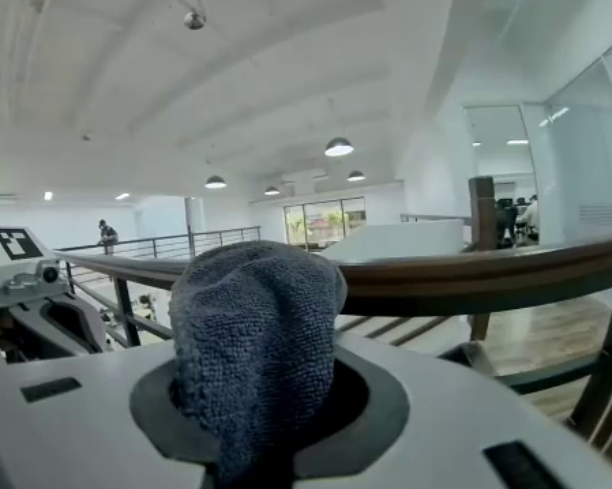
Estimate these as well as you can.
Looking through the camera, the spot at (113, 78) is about 1.77 m away.
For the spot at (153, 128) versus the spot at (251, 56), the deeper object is the spot at (153, 128).
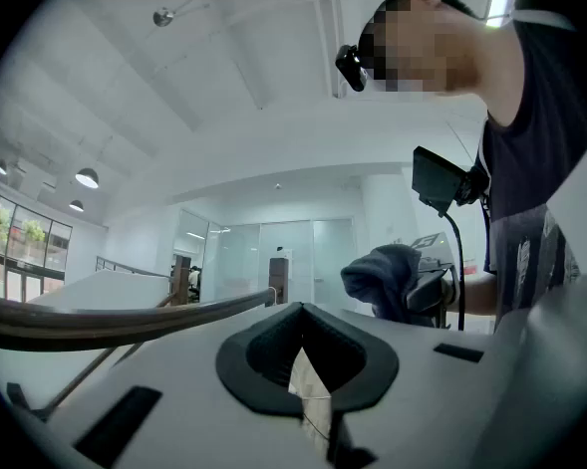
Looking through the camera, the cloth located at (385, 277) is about 0.11 m away.
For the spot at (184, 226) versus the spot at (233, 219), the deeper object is the spot at (233, 219).
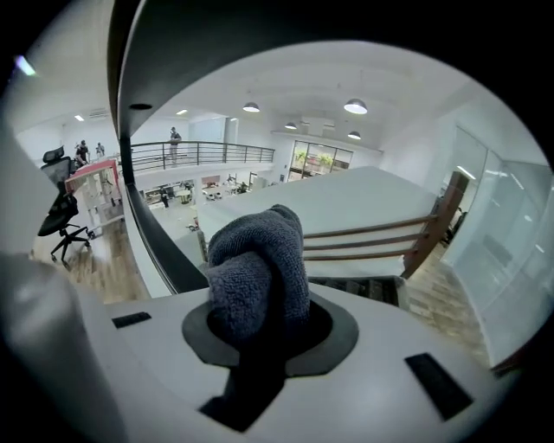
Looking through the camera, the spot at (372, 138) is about 4.39 m away.
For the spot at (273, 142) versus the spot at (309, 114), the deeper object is the spot at (273, 142).
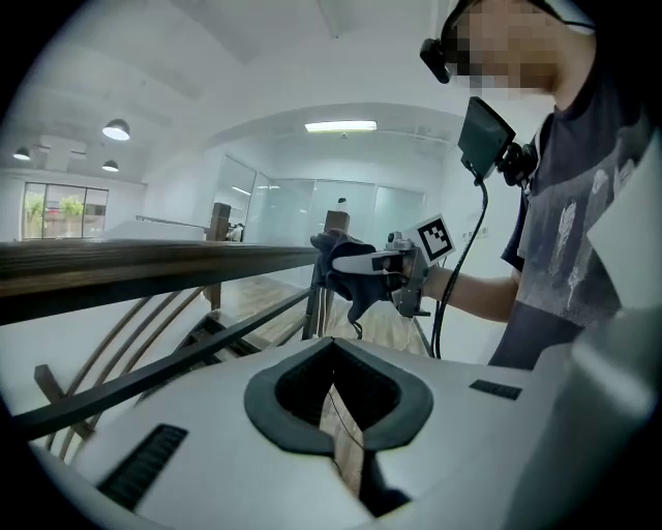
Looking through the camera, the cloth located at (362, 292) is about 0.24 m away.
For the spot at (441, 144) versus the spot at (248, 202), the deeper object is the spot at (248, 202).
